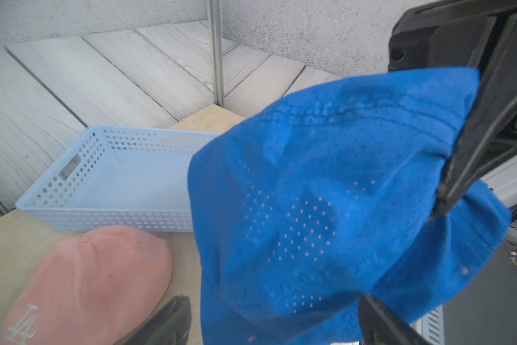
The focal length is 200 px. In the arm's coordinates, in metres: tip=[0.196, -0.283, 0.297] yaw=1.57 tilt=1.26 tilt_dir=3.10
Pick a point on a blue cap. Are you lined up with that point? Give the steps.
Blue cap: at (314, 185)
Spot straight below the gripper: (269, 301)
Offset right in the image ≈ 0.014 m
Offset up in the image ≈ 0.029 m
Image right, in the arm's axes = (cos(yaw), sin(yaw)) = (cos(1.57), sin(1.57)) = (0.001, 1.000)
Image up, in the arm's axes = (-sin(yaw), cos(yaw)) = (-1.000, 0.001)
Move = offset right × image right + offset up × image up = 0.014 × (0.001, 1.000) + 0.029 × (-1.000, 0.001) = (-0.029, 0.014) m
New position = tip + move = (0.196, -0.283) + (-0.029, 0.014) = (0.167, -0.269) m
Distance to move = √((-0.029)² + 0.014²) = 0.032 m
Lined up (within 0.02 m)? 0.032 ≥ 0.02, so no
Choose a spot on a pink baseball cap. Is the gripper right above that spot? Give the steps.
Pink baseball cap: at (94, 289)
Spot straight below the gripper: (269, 301)
Offset right in the image ≈ -0.203 m
Offset up in the image ≈ 0.066 m
Image right, in the arm's axes = (cos(yaw), sin(yaw)) = (cos(1.57), sin(1.57)) = (0.001, 1.000)
Image up, in the arm's axes = (-sin(yaw), cos(yaw)) = (-1.000, 0.001)
Move = offset right × image right + offset up × image up = -0.203 × (0.001, 1.000) + 0.066 × (-1.000, 0.001) = (-0.066, -0.203) m
New position = tip + move = (0.196, -0.283) + (-0.066, -0.203) = (0.130, -0.486) m
Distance to move = √((-0.066)² + (-0.203)²) = 0.213 m
Lined up (within 0.02 m)? 0.213 ≥ 0.02, so no
